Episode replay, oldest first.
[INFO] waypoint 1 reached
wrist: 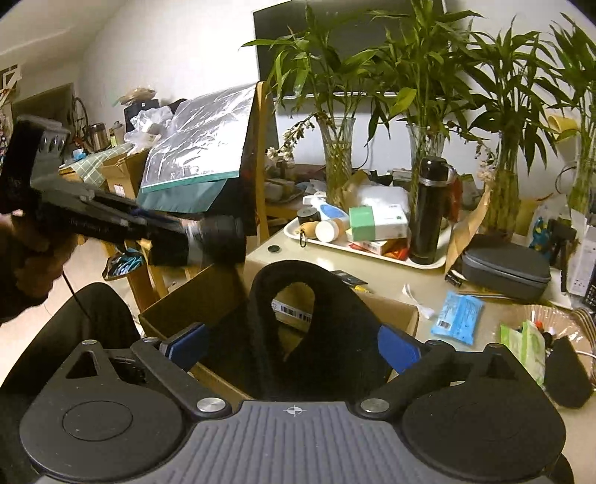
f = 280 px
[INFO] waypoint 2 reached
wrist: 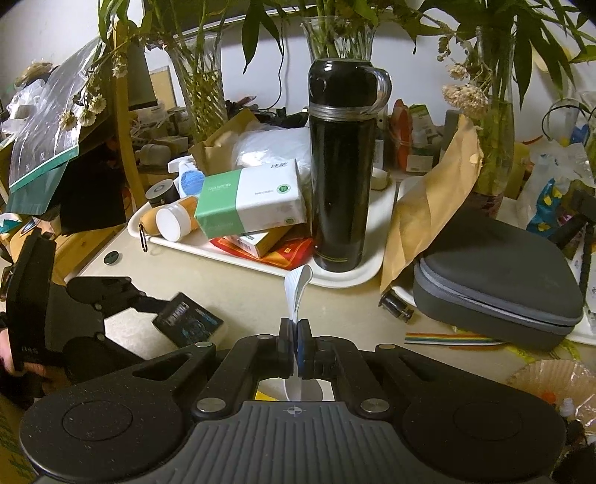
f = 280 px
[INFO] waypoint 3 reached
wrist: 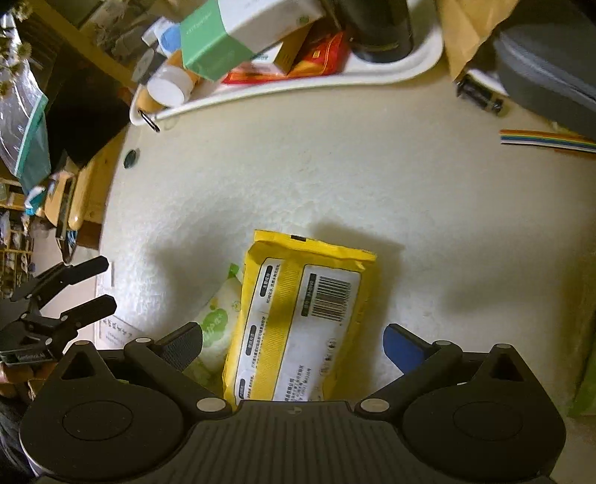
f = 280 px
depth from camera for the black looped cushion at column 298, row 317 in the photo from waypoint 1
About 13.7 inches.

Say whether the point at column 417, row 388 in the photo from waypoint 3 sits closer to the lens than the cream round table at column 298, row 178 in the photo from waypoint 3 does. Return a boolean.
True

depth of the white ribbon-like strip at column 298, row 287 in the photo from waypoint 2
About 6.0 inches.

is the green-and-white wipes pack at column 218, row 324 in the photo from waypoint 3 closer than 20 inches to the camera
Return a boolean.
True

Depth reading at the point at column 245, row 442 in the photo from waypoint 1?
About 1.8 inches.

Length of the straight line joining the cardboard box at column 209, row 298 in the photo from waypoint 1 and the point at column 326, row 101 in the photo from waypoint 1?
About 22.9 inches.

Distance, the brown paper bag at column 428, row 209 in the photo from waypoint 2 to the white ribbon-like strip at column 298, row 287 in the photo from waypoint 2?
About 7.3 inches.

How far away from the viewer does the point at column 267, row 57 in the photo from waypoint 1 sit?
About 44.6 inches.

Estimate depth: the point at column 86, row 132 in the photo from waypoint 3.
About 17.2 inches.

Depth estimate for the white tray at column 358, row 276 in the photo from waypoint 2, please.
About 12.5 inches.

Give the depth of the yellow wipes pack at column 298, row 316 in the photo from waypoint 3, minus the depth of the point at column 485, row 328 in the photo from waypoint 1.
-9.4 inches.

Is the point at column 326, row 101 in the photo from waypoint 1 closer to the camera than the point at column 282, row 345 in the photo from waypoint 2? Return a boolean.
False

